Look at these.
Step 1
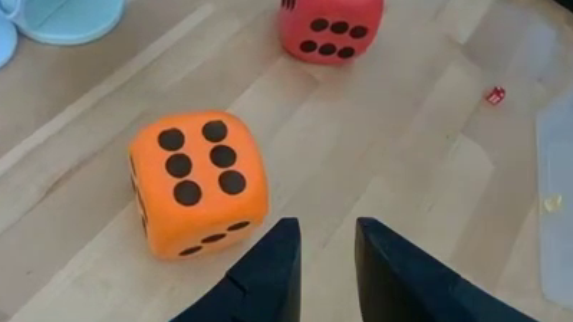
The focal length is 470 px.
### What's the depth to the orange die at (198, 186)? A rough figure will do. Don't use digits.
thirty-one centimetres

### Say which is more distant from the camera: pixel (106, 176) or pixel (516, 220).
pixel (516, 220)

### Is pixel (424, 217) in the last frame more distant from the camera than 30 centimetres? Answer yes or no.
yes

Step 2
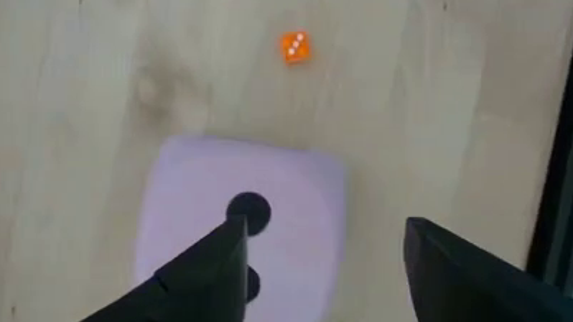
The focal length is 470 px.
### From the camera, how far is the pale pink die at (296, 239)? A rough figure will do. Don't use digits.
twenty-seven centimetres

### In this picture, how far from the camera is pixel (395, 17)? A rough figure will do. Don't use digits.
twenty-seven centimetres

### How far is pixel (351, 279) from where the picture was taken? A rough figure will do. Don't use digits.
twenty-eight centimetres

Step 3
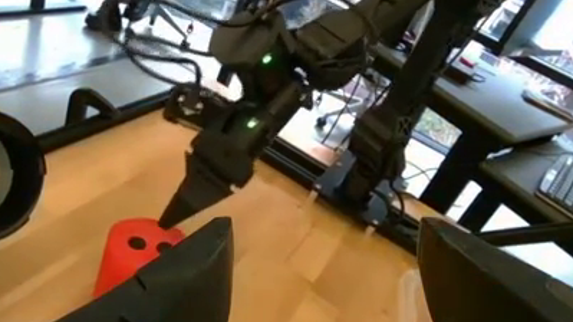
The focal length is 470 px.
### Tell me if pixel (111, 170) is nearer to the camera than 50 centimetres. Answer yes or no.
no

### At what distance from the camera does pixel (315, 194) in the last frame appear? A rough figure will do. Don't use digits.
eighty-four centimetres

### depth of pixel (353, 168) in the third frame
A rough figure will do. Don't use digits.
eighty-three centimetres

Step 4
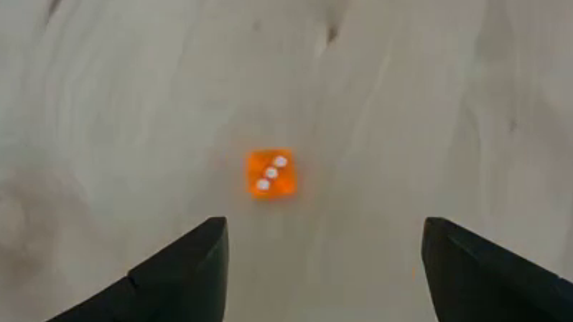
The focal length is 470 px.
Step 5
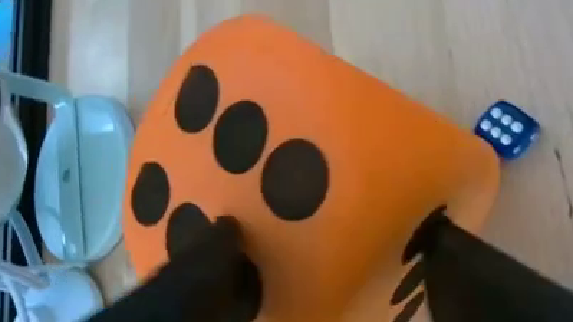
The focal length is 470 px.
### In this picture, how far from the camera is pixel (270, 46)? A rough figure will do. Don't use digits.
ten centimetres

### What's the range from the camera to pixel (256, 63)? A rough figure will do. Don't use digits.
ten centimetres

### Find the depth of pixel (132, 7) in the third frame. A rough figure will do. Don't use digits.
three hundred seventy-one centimetres

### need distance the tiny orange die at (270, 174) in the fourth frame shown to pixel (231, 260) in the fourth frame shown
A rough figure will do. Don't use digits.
three centimetres

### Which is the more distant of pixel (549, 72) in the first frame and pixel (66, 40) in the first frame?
pixel (549, 72) in the first frame

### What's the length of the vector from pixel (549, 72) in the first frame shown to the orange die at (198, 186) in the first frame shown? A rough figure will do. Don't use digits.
forty-six centimetres

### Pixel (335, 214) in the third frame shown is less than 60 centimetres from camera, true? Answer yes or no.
no

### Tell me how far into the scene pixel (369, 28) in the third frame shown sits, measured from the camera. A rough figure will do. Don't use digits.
fifty-one centimetres

